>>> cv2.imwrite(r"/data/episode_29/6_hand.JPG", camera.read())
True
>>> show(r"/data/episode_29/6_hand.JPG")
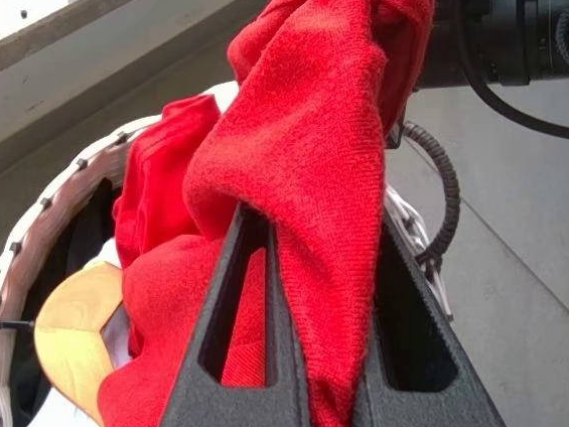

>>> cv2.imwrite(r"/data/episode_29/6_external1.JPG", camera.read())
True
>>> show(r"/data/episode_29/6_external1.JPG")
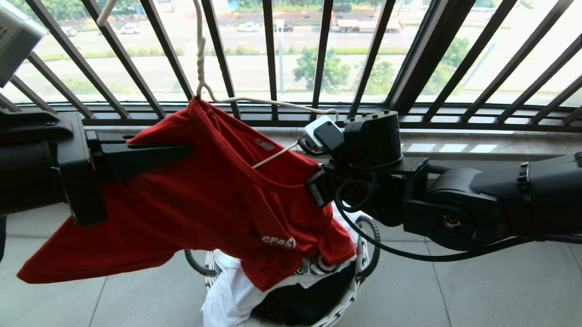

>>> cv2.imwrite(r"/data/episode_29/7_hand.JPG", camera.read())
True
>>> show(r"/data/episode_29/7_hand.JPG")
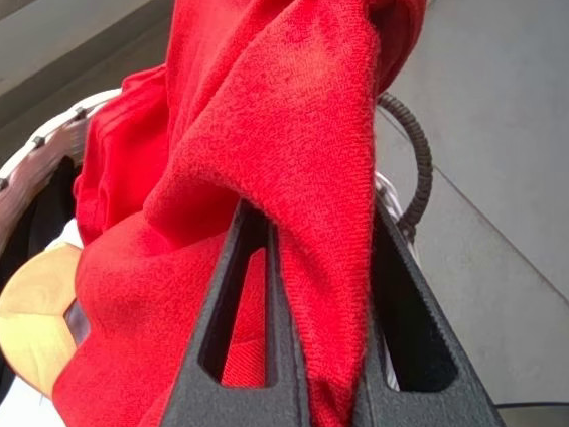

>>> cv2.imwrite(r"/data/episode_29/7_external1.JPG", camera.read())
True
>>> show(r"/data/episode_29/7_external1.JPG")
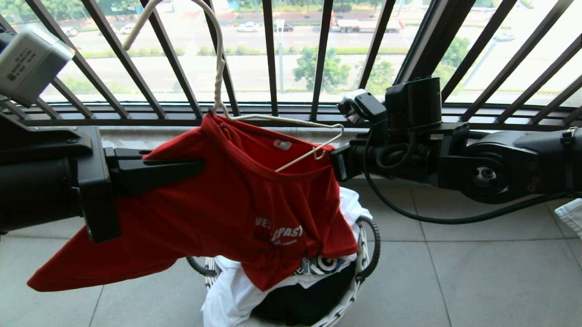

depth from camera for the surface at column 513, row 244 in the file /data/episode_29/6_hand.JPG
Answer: 1053mm
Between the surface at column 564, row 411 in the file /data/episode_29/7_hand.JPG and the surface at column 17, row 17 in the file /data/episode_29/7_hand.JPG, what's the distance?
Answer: 681mm
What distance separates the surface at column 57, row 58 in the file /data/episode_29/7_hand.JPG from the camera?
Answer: 793mm
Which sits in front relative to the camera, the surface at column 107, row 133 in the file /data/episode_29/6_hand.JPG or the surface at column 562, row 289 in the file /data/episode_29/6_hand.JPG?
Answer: The surface at column 107, row 133 in the file /data/episode_29/6_hand.JPG
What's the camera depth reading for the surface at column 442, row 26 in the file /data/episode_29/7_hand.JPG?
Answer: 1167mm
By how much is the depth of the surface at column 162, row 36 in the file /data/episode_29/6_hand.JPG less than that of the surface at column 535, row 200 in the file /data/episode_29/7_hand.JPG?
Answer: 237mm
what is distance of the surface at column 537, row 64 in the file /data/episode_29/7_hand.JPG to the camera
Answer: 1212mm
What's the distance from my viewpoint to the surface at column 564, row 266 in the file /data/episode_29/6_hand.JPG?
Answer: 1074mm
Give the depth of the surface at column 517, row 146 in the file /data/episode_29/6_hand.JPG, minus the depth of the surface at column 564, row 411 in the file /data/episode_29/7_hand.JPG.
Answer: 467mm
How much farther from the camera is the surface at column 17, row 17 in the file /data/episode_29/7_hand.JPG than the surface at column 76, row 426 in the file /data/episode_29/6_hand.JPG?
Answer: 221mm
